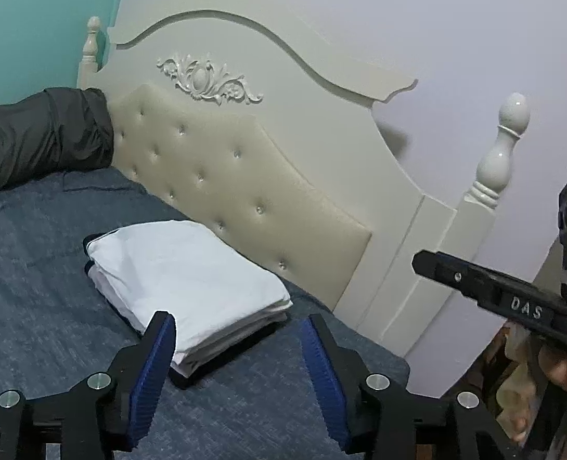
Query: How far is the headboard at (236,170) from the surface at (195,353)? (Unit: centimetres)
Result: About 43.1 centimetres apart.
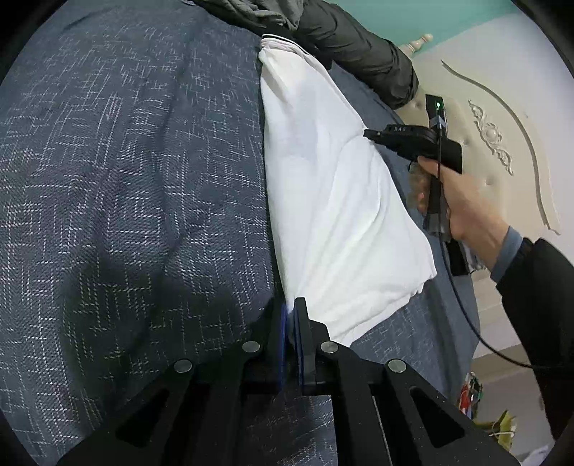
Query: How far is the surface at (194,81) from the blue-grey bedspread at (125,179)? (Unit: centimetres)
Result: About 10.2 centimetres apart.
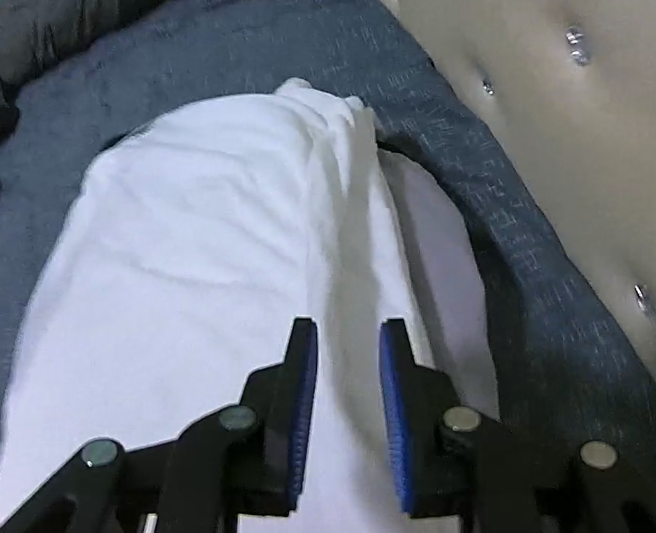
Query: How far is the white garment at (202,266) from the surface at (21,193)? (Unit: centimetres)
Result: About 51.4 centimetres apart.
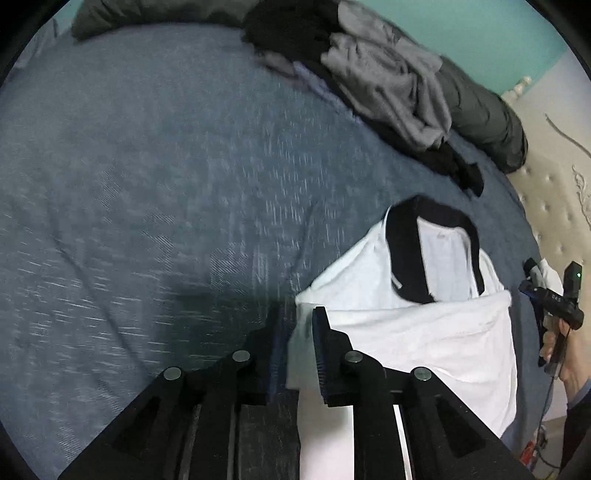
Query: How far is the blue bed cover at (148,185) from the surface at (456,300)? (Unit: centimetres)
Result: About 33.2 centimetres apart.
